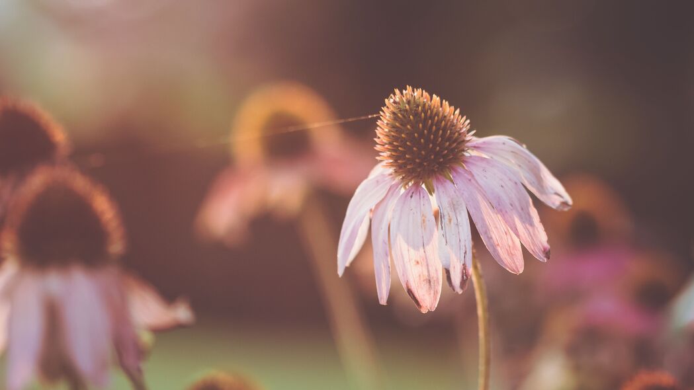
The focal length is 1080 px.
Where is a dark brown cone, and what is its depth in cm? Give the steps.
Pixel: (421, 136)
Endpoints: (391, 95), (449, 175)
Span in pixels = √((449 - 391)² + (175 - 95)²) = 99 px
True span ≈ 3.0 cm
Distance from the camera = focal length × true span / span in pixels = 1080 × 3.0 / 99 = 32.7 cm
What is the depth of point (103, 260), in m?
0.40
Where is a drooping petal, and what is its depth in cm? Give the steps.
Pixel: (416, 248)
Endpoints: (408, 188), (425, 311)
Span in pixels = √((425 - 408)² + (311 - 188)²) = 124 px
True span ≈ 3.5 cm
Distance from the camera = focal length × true span / span in pixels = 1080 × 3.5 / 124 = 30.5 cm
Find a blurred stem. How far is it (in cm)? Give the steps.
Pixel: (339, 298)
Endpoints: (305, 201), (369, 389)
Span in pixels = √((369 - 305)² + (389 - 201)²) = 199 px
True span ≈ 10.2 cm
Distance from the camera = focal length × true span / span in pixels = 1080 × 10.2 / 199 = 55.4 cm
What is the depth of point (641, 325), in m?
0.48
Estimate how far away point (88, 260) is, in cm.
39.8
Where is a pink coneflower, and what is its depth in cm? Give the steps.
Pixel: (445, 186)
Endpoints: (345, 218), (554, 176)
Span in pixels = √((554 - 345)² + (218 - 176)²) = 213 px
True span ≈ 6.0 cm
Distance from the camera = focal length × true span / span in pixels = 1080 × 6.0 / 213 = 30.4 cm
